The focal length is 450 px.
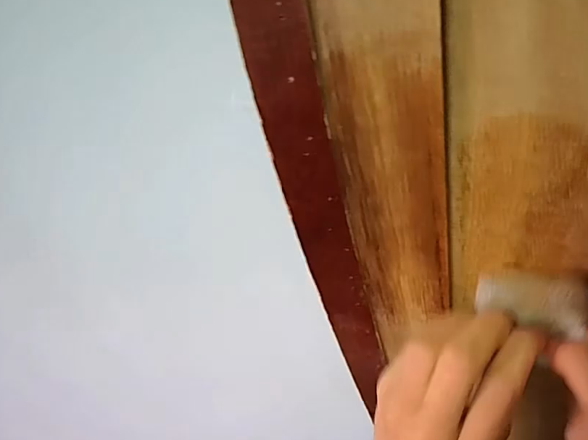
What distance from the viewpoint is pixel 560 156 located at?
16.4 cm

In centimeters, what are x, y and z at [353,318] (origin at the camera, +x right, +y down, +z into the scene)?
(3.6, 6.1, 26.8)

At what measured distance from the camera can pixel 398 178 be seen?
191 millimetres

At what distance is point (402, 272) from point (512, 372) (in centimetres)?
8.1

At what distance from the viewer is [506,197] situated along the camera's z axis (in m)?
0.188

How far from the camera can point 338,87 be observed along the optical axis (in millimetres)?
170

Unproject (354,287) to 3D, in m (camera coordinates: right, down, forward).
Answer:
(0.034, 0.038, 0.247)

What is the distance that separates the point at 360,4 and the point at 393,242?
11.9 cm

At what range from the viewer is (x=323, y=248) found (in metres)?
0.232

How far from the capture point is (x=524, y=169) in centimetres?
17.5

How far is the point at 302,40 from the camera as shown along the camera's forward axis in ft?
0.519

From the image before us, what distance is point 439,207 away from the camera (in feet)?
0.639

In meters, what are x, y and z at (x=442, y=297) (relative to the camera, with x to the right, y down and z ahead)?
(0.082, 0.043, 0.235)

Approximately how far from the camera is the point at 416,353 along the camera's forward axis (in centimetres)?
18.5
